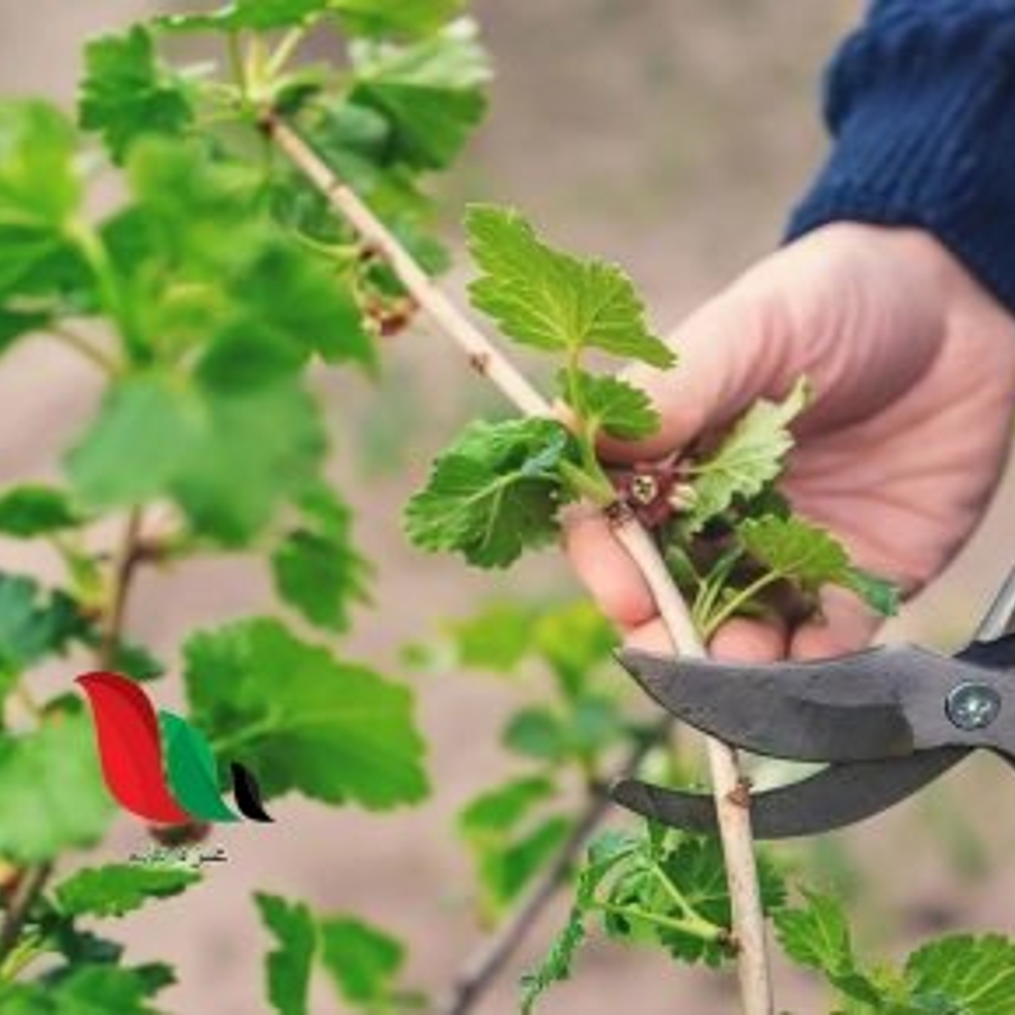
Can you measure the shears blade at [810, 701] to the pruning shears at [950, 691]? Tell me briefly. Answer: The distance from the shears blade at [810, 701] to the pruning shears at [950, 691] is 3 centimeters.
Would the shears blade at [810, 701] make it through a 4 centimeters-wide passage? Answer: Yes
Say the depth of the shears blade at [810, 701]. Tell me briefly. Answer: The estimated depth of the shears blade at [810, 701] from the camera is 80 centimeters.
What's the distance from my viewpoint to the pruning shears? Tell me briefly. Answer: The depth of the pruning shears is 81 centimeters.
